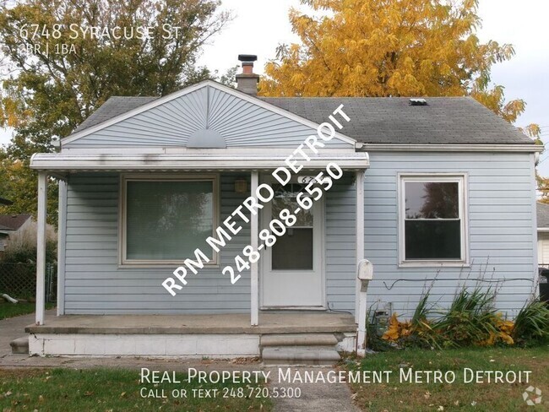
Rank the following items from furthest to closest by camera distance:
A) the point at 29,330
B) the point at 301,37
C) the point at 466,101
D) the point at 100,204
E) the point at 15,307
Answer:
1. the point at 301,37
2. the point at 15,307
3. the point at 466,101
4. the point at 100,204
5. the point at 29,330

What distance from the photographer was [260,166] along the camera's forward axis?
743 centimetres

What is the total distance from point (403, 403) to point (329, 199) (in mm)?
3978

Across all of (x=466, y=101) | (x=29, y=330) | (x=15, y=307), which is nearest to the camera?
(x=29, y=330)

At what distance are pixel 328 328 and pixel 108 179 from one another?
4.14m

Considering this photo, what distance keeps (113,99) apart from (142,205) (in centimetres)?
329

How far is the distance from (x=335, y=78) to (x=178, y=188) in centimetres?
1080

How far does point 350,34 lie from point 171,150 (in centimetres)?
1123

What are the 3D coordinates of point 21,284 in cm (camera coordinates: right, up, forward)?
(-724, -224, 1573)

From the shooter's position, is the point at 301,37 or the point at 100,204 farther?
the point at 301,37

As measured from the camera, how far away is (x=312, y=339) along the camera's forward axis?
7211 millimetres

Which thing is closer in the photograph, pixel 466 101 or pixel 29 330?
pixel 29 330

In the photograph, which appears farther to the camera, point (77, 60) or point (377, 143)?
point (77, 60)

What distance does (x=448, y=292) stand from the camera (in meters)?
8.58

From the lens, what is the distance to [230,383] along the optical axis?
5.90m

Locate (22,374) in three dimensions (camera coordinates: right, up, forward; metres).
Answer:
(-2.93, -1.96, 6.39)

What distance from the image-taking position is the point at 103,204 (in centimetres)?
862

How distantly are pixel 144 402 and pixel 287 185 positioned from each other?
4374 millimetres

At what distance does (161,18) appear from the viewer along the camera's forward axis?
22.8 meters

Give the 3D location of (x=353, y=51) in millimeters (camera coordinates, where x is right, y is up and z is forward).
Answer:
(2495, 4870, 17359)

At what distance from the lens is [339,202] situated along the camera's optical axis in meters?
8.69

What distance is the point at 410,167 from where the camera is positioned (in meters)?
8.70

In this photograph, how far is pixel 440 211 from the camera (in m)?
8.75
